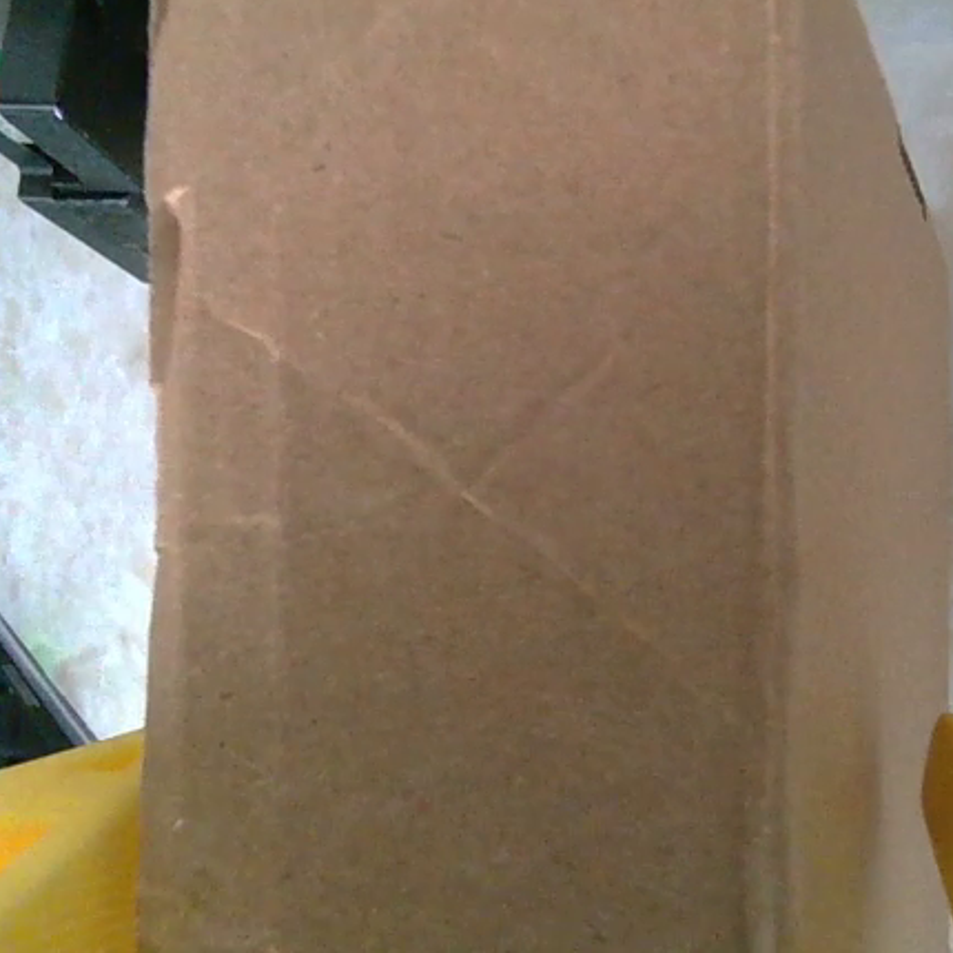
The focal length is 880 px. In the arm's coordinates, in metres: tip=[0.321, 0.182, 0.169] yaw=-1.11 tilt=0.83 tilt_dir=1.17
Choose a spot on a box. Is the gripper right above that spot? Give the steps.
Box: at (550, 643)
Going straight down, the gripper lands at: (589, 759)
Offset right in the image: about 0.018 m, ignoring height (the point only appears left of the landing spot because of the viewpoint)
Offset up in the image: about 0.016 m
Image right, in the arm's axes = (cos(yaw), sin(yaw)) = (cos(-1.11), sin(-1.11)) = (0.445, -0.896)
Image up, in the arm's axes = (-sin(yaw), cos(yaw)) = (0.896, 0.445)
Move = offset right * image right + offset up * image up = 0.018 * (0.445, -0.896) + 0.016 * (0.896, 0.445) = (0.022, -0.009) m
Target = tip + move = (0.321, 0.182) + (0.022, -0.009) = (0.343, 0.173) m
Length of the move = sqrt(0.022^2 + (-0.009)^2) = 0.024 m
Lined up (within 0.02 m)? 0.024 >= 0.02, so no
